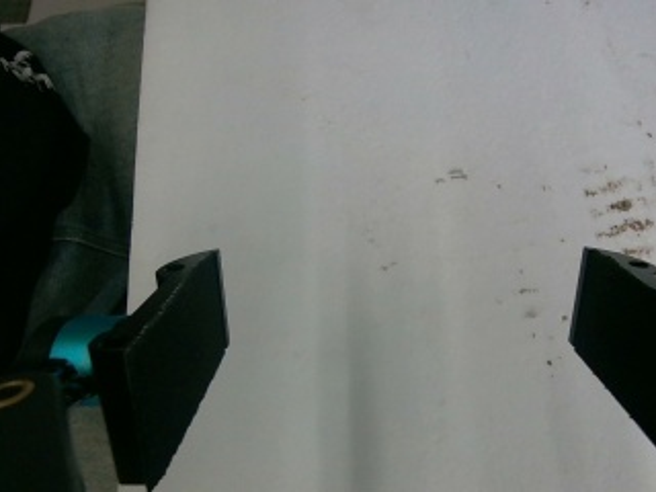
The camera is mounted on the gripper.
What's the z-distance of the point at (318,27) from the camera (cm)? 25 centimetres.
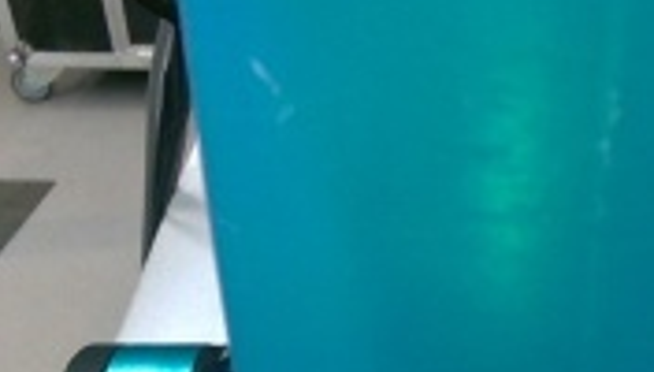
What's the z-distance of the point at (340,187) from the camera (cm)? 5 centimetres.
